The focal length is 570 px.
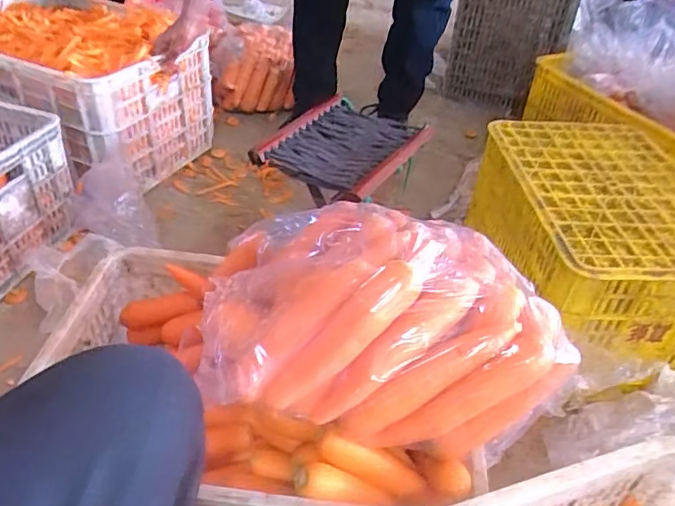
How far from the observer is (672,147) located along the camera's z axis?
1299 millimetres

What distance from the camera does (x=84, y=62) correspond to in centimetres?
130.2

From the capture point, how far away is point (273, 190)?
1483 millimetres

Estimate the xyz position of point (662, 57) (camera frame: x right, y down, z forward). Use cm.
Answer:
(77.7, -46.9, 136.3)

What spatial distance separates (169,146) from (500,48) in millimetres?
1149

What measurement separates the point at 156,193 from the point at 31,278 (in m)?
0.412

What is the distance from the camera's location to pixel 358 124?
1173 millimetres

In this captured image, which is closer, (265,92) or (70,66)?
(70,66)

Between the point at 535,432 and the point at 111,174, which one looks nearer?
the point at 535,432

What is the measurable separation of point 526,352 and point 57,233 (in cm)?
106.3

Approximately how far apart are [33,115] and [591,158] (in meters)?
1.147

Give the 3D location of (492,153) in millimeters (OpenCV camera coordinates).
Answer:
(326, -211, 1202)

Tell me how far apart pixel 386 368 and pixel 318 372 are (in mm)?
66

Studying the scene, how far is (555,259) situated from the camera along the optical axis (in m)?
0.940

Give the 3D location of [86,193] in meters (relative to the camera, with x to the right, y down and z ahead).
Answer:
(-0.592, -0.140, 1.342)

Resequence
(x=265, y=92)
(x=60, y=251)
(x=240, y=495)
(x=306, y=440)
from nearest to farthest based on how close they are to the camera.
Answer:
(x=240, y=495)
(x=306, y=440)
(x=60, y=251)
(x=265, y=92)

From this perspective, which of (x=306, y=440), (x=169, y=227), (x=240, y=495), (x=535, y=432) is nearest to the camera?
(x=240, y=495)

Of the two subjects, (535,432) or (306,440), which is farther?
(535,432)

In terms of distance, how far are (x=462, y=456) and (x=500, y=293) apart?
0.179 meters

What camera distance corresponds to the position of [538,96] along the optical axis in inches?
63.86

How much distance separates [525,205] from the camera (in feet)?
3.399

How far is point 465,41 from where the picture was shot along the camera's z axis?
1.861 m

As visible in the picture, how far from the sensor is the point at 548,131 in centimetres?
123.3
